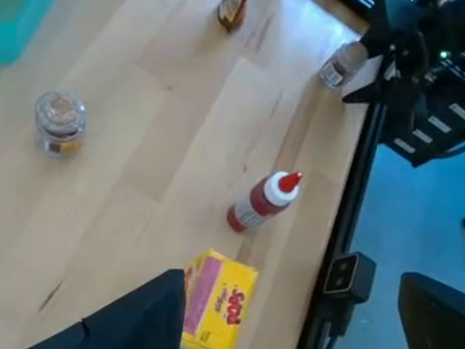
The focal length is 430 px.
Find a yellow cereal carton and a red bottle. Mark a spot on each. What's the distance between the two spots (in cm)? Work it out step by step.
Yellow cereal carton: pixel (219, 278), depth ≈ 29.0 cm
Red bottle: pixel (272, 195), depth ≈ 37.4 cm
Gap in the image plane ≈ 7.2 cm
Depth gap = 37.4 − 29.0 = 8.4 cm
Straight-line distance = √(gap in the image plane² + depth gap²) = √(7.2² + 8.4²) = 11.1 cm
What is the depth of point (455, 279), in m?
1.73
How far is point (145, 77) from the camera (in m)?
0.46
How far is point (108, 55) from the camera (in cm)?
45.0
